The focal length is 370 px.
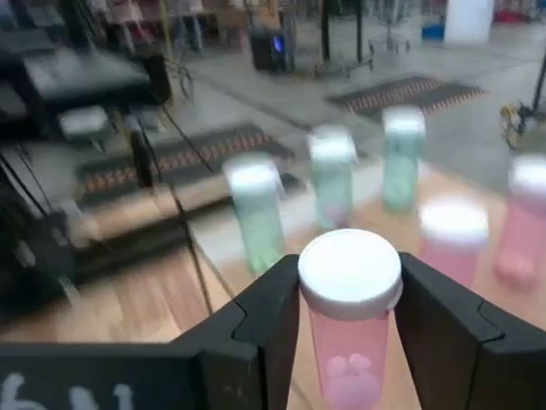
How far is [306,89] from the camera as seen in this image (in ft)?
12.96

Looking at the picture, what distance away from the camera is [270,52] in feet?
15.08

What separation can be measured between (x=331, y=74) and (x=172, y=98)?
1.83 metres

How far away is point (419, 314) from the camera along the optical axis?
7.9 cm

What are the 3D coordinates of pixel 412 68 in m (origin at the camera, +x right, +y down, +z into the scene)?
(1.657, -1.616, 4.218)

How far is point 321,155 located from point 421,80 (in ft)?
13.63

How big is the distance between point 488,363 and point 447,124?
311.8 centimetres

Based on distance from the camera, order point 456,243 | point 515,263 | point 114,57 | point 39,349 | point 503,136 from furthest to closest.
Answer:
point 503,136, point 114,57, point 515,263, point 456,243, point 39,349

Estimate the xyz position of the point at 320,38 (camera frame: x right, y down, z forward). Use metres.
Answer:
(0.613, -2.137, 4.675)

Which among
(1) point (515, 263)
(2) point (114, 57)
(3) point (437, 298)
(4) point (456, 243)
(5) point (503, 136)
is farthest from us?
(5) point (503, 136)

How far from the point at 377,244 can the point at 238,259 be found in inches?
5.62

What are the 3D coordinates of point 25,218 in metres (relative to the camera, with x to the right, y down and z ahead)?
(-0.252, 0.013, 0.402)

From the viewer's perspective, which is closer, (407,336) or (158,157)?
(407,336)

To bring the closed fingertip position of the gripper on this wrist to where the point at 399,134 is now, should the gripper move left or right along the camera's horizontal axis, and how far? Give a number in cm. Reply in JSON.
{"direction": "right", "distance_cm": 6.0}

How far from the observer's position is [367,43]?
15.911ft

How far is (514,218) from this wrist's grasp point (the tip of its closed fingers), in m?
0.12

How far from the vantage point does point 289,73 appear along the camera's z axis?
14.894 feet

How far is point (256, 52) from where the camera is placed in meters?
4.72

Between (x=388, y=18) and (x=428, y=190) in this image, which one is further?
(x=388, y=18)

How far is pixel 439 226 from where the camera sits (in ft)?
0.45

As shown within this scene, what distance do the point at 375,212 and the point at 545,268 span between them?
0.11 m

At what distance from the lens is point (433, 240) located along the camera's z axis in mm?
138

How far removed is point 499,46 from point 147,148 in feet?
17.31

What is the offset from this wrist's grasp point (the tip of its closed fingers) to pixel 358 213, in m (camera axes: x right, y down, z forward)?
(0.040, -0.013, 0.149)

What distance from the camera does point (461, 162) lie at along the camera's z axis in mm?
2255

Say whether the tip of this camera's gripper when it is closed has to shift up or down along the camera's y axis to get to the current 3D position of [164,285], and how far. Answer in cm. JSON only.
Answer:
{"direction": "down", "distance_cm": 7.3}

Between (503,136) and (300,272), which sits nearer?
(300,272)
